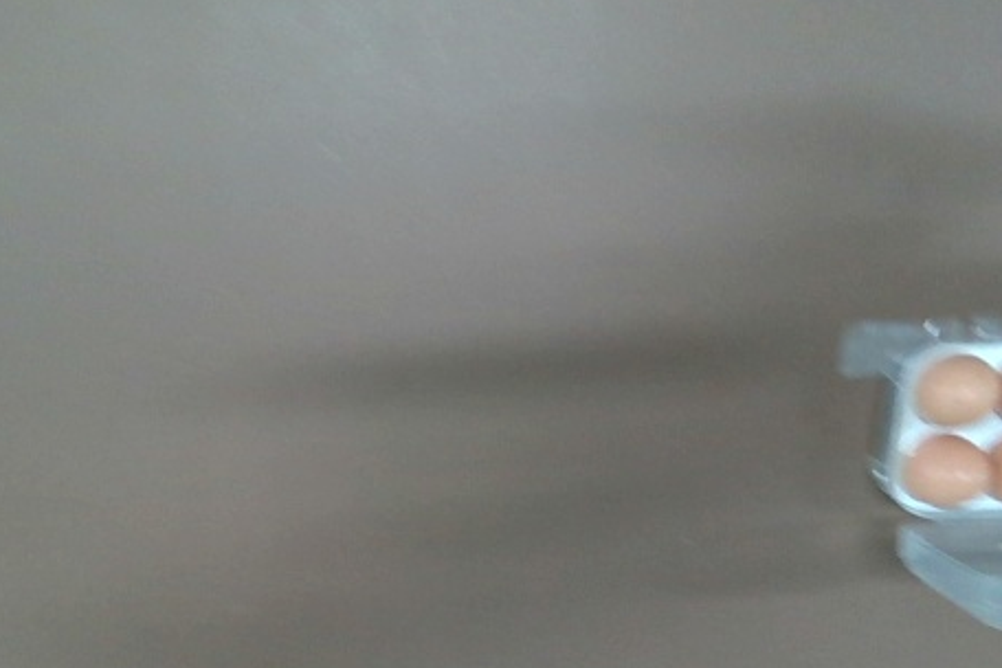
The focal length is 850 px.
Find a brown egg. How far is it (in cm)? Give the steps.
Pixel: (943, 473)
Endpoints: (947, 436), (947, 506)
Size in the image = 506 - 436 = 70 px
True size ≈ 4.0 cm
Distance from the camera = focal length × true size / size in the image = 850 × 4.0 / 70 = 48.6 cm
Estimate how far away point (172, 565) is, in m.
0.534
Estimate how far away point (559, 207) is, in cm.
46.9
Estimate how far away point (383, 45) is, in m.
0.444
